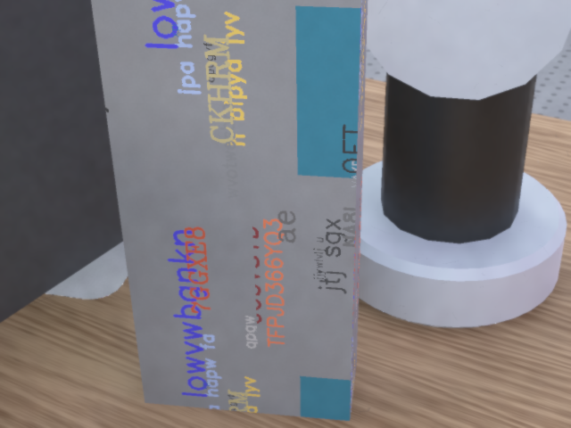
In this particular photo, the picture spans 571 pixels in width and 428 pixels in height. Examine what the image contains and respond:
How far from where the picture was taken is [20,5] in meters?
0.414

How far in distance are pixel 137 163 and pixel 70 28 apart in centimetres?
12.3

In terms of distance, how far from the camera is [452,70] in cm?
39.1

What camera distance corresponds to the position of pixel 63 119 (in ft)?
1.497

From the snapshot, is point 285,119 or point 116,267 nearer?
point 285,119

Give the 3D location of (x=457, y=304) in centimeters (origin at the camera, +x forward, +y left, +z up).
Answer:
(44.3, -7.9, -4.2)

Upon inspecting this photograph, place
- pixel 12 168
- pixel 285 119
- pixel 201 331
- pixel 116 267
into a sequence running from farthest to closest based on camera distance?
pixel 116 267 > pixel 12 168 > pixel 201 331 > pixel 285 119

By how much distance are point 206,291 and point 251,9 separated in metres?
0.119

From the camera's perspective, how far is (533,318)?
0.460 metres

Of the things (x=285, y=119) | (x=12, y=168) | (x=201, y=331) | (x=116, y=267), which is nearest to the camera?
(x=285, y=119)

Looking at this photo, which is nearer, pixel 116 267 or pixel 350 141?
pixel 350 141

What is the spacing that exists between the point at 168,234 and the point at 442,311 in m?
0.148

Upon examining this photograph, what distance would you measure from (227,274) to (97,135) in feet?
0.471

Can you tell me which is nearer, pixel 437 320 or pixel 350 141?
pixel 350 141

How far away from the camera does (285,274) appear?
0.367 metres

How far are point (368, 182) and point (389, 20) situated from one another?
0.131 m

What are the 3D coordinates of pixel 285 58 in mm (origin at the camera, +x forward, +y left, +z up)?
(318, 0, 52)

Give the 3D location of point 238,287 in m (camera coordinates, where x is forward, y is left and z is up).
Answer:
(0.374, 0.018, -0.029)

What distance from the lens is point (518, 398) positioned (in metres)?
0.416

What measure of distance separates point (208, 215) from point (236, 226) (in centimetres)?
1.1

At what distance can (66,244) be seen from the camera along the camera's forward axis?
48.5 cm

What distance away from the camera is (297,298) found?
37.3 centimetres

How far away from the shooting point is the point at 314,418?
0.407m
